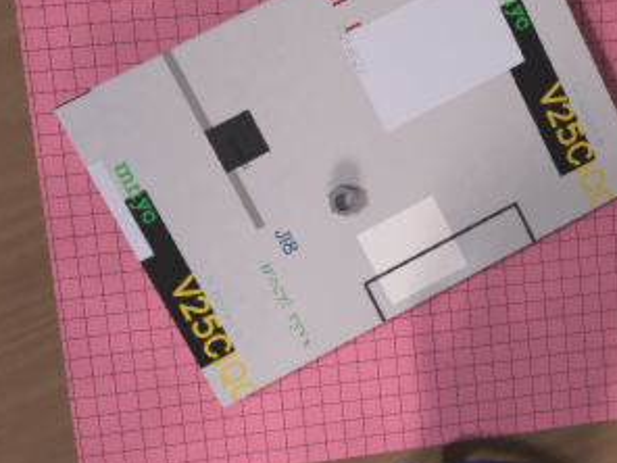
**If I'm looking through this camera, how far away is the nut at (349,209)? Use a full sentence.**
The camera is separated from the nut at (349,209) by 427 mm.

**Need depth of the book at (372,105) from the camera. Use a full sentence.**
The book at (372,105) lies at roughly 426 mm from the camera.

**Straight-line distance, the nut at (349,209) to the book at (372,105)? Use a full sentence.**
The actual distance between the nut at (349,209) and the book at (372,105) is close to 51 mm.

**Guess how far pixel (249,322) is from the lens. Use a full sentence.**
The distance between the lens and pixel (249,322) is 441 mm.

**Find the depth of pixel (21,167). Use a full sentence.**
In this image, the depth of pixel (21,167) is roughly 439 mm.

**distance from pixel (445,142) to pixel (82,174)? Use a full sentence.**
The distance from pixel (445,142) to pixel (82,174) is 173 mm.

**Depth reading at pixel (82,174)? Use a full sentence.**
The camera is separated from pixel (82,174) by 440 mm.

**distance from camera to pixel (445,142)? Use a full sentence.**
The distance between the lens and pixel (445,142) is 430 mm.

